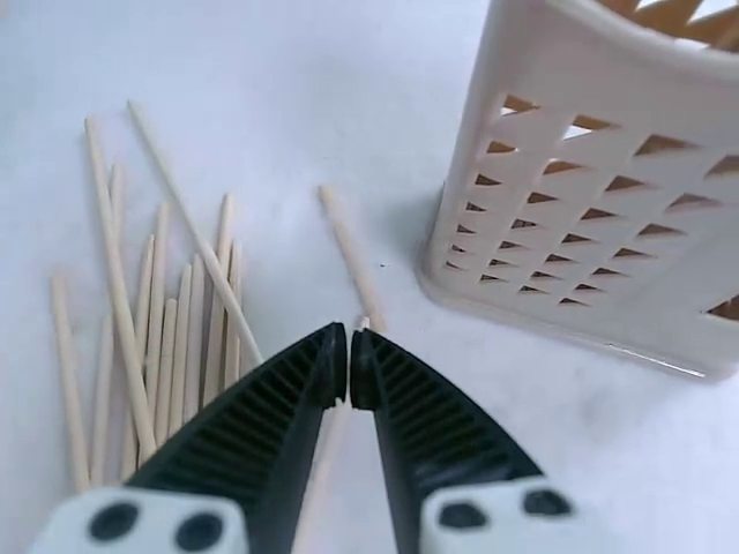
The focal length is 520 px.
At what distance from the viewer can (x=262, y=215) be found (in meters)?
0.256

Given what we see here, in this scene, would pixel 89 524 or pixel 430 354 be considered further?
pixel 430 354

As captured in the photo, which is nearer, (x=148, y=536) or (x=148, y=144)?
(x=148, y=536)

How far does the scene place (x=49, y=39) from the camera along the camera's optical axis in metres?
0.304

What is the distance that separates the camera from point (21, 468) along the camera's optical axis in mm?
203

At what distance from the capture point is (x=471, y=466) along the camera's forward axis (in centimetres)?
8.7

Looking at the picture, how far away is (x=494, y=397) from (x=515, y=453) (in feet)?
0.447

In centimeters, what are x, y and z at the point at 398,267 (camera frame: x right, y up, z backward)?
(0.9, 0.5, -24.6)

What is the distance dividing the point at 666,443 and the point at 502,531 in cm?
17.9

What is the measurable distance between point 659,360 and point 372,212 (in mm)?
147

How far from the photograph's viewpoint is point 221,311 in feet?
0.764

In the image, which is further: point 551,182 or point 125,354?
point 125,354

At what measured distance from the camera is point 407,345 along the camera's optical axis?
230 millimetres

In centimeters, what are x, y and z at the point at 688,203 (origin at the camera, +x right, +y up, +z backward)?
(7.8, 1.9, -13.2)

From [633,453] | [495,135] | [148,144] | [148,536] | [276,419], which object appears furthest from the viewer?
[148,144]

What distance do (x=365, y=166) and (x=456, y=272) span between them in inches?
3.43

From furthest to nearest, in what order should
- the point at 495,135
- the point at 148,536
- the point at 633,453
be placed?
the point at 633,453 > the point at 495,135 > the point at 148,536

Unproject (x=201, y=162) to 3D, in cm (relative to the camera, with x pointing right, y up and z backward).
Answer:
(-9.2, 5.9, -26.9)

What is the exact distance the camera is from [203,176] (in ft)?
0.872

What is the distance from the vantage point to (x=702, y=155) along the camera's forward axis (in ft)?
0.376

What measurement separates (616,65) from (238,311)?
18.0 centimetres

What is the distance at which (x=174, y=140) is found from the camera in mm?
275

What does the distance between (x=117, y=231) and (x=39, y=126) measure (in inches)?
3.31
